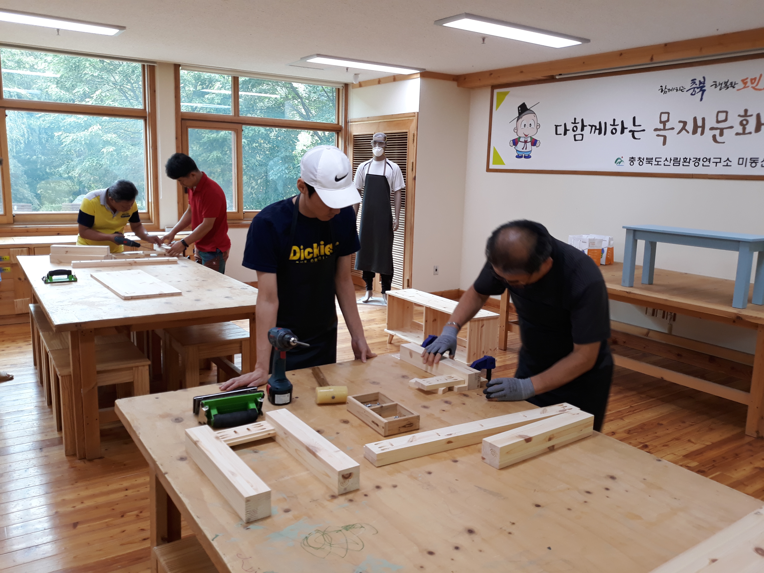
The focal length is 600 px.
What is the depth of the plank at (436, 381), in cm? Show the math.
Edges: (409, 385), (464, 379)
Real span ≈ 19.5 cm
Span in pixels = √((464 - 409)² + (385 - 379)²) = 55 px
Depth = focal length · real span / span in pixels = 600 · 19.5 / 55 = 212.7 cm
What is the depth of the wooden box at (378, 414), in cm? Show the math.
Edges: (348, 396), (411, 430)
Real span ≈ 22.3 cm
Span in pixels = √((411 - 348)² + (430 - 396)²) = 72 px
Depth = focal length · real span / span in pixels = 600 · 22.3 / 72 = 185.8 cm
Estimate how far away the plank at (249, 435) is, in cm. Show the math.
Edges: (220, 439), (274, 427)
Real span ≈ 15.5 cm
Span in pixels = √((274 - 220)² + (439 - 427)²) = 55 px
Depth = focal length · real span / span in pixels = 600 · 15.5 / 55 = 169.1 cm
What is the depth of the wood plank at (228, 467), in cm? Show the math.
Edges: (192, 427), (266, 516)
Real span ≈ 28.1 cm
Span in pixels = √((266 - 192)² + (516 - 427)²) = 116 px
Depth = focal length · real span / span in pixels = 600 · 28.1 / 116 = 145.3 cm
